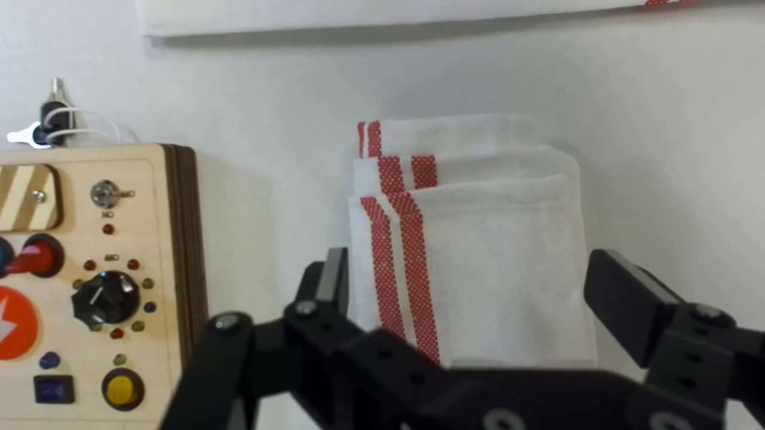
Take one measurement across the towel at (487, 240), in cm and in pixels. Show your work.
True size ≈ 11.0 cm
Edges: (350, 242), (585, 240)
Size in the image = √((585 - 350)² + (242 - 240)²) = 235 px
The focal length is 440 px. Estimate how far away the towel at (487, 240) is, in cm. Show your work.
Depth = focal length × true size / size in the image = 440 × 11.0 / 235 = 20.6 cm
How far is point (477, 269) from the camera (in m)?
0.206
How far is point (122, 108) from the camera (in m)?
0.245
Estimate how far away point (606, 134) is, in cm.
22.0
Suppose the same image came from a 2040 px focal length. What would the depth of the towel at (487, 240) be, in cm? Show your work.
Depth = focal length × true size / size in the image = 2040 × 11.0 / 235 = 95.5 cm
